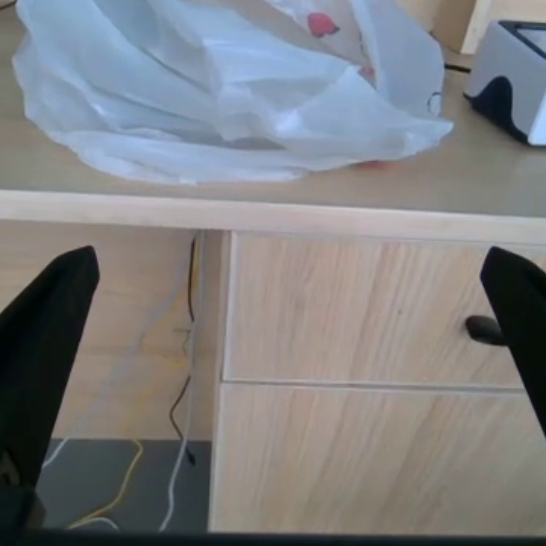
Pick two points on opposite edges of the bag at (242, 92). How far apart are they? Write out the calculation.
True span ≈ 27.1 cm
Edge pixels: (21, 92), (442, 92)
Span in pixels = 442 − 21 = 421 px
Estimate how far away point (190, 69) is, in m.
0.249
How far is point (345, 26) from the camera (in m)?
0.400
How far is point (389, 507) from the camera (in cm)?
48.3
